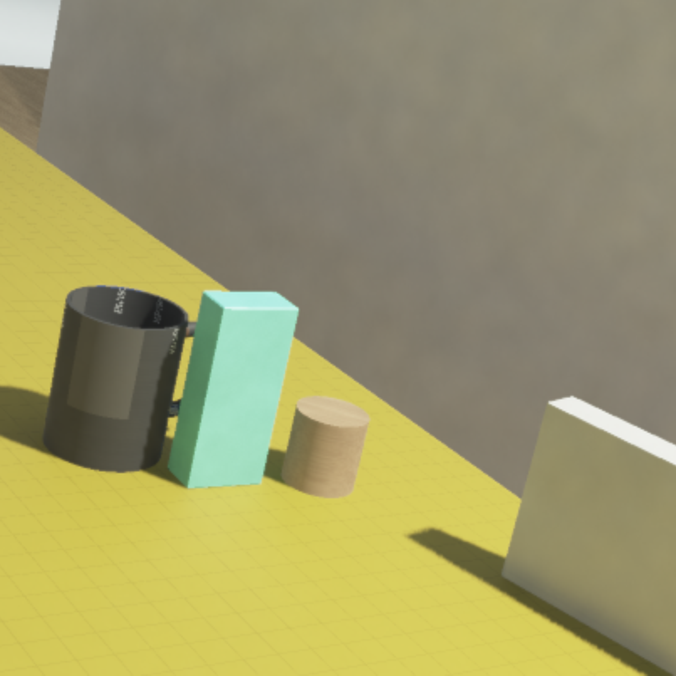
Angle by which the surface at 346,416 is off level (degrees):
0
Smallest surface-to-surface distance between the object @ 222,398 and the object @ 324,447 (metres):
0.02
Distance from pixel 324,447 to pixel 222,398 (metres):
0.07
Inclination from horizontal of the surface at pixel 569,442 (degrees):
90
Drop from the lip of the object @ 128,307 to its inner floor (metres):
0.09
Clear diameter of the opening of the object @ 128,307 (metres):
0.07
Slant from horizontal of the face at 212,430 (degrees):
90
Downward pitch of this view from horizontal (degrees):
18
